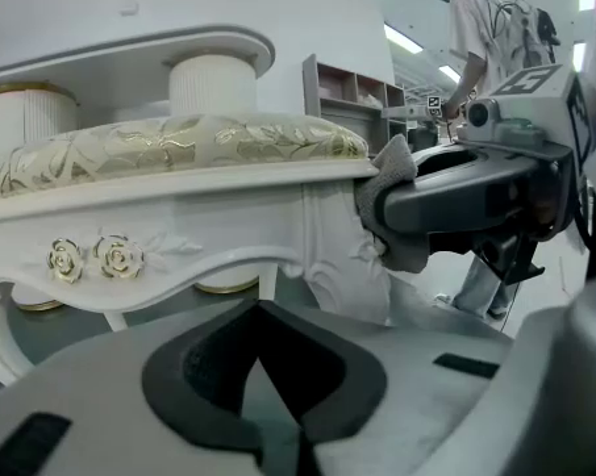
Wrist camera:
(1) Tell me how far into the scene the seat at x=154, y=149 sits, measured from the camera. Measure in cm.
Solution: 7.0 centimetres.
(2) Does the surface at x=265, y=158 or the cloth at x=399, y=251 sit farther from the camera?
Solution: The cloth at x=399, y=251.
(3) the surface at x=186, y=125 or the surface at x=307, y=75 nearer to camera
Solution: The surface at x=186, y=125.
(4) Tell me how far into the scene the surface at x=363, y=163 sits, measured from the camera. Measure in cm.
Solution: 11.9 centimetres.
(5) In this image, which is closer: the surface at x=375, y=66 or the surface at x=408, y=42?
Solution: The surface at x=375, y=66.
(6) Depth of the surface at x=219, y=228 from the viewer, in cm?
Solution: 10.1 centimetres.
